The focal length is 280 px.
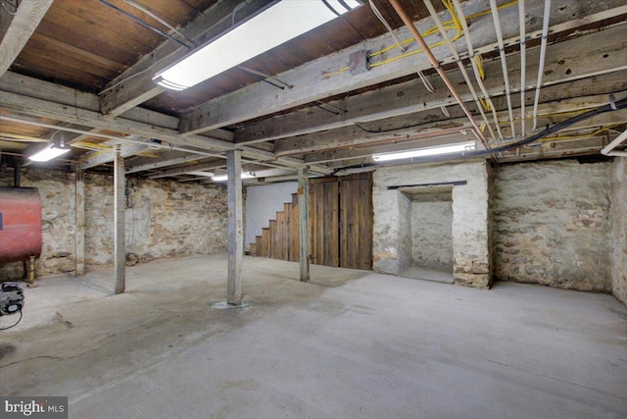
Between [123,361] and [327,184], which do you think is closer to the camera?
[123,361]

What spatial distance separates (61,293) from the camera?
4094 mm

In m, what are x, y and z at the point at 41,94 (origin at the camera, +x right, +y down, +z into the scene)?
(-2.00, -0.84, 2.04)

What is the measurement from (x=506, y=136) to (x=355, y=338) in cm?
278

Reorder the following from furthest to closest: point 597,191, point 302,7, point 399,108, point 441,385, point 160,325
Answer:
point 597,191 → point 160,325 → point 399,108 → point 441,385 → point 302,7

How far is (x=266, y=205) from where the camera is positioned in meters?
7.76

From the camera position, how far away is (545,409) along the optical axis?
1.67 meters

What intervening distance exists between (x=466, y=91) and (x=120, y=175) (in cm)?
462

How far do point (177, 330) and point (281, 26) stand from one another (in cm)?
285

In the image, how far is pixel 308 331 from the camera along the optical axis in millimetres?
2746

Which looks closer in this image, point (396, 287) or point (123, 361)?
point (123, 361)

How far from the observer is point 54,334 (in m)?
2.72

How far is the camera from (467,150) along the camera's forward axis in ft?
12.1

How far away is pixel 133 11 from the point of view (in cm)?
137

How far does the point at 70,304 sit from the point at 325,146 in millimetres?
3897

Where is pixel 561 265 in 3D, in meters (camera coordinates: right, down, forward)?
(3.88, 0.87, 4.32)

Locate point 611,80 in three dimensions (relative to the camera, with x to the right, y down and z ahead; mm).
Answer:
(2130, -917, 1975)

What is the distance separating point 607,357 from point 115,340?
13.9 ft

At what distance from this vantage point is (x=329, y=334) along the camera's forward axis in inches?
105

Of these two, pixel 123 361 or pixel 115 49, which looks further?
pixel 123 361

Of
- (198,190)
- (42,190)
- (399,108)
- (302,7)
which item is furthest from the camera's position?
(198,190)

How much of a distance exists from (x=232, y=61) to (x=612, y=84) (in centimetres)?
262

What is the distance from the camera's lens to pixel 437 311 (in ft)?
10.9
